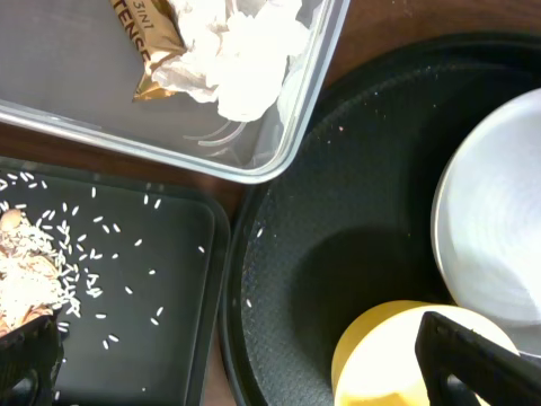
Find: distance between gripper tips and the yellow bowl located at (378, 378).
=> 21.0 cm.
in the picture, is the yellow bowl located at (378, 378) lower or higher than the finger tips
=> Lower.
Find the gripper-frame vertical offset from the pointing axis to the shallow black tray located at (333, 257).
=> 7.7 cm down.
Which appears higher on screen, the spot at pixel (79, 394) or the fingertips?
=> The fingertips.
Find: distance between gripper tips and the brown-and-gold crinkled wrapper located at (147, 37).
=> 18.3 cm.
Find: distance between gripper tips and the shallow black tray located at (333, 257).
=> 17.8 cm.
